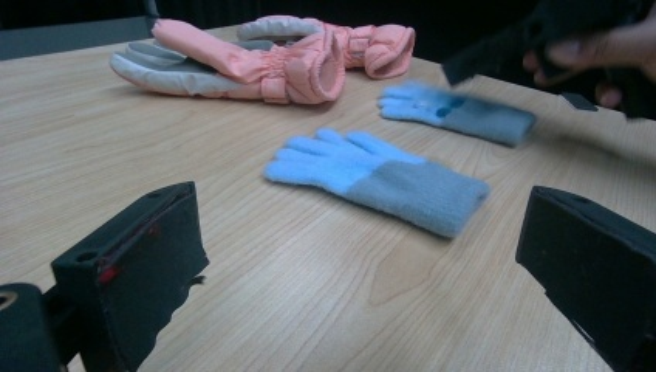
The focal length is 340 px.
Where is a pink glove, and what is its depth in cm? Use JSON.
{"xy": [294, 73], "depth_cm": 27.9}
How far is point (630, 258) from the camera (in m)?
0.06
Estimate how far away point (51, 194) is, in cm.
19.5
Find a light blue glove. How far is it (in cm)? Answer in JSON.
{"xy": [389, 180], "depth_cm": 19.8}
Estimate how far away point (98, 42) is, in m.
1.45
